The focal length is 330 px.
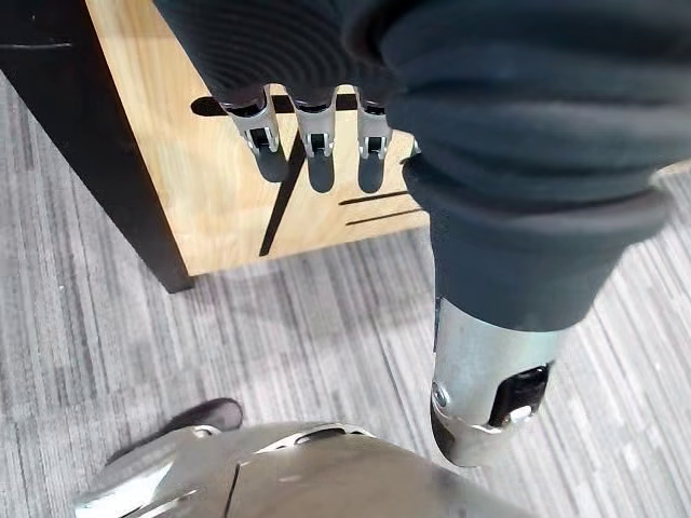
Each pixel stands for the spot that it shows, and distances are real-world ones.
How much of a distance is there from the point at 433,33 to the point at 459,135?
0.01 meters

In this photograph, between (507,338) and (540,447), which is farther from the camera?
(540,447)

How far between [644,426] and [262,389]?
94.4cm

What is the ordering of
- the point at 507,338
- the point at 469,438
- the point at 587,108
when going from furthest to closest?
the point at 469,438 > the point at 507,338 > the point at 587,108

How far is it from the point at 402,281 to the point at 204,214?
1.600ft

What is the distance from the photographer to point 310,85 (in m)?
0.08

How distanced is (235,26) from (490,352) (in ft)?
0.31

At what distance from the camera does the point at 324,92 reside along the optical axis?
0.12m

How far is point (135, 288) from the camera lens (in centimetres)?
53.6

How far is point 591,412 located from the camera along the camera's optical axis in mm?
780

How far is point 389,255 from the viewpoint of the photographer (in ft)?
2.35

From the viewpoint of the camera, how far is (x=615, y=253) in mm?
60

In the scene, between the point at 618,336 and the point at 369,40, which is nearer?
the point at 369,40

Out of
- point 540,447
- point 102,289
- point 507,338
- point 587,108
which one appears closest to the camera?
point 587,108

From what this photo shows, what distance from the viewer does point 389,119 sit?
0.07 meters

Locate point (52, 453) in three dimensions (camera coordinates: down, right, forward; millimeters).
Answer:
(257, -420, 448)

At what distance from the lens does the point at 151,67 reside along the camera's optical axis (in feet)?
0.49

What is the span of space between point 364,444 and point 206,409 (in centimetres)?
41.7

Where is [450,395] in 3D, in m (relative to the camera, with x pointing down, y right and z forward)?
(0.039, 0.030, 0.102)

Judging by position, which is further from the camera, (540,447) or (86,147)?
(540,447)

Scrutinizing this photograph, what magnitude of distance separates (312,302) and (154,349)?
0.27 m

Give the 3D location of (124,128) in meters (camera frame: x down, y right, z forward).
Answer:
(-0.075, -0.124, 0.176)

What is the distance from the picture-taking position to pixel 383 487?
0.15 metres
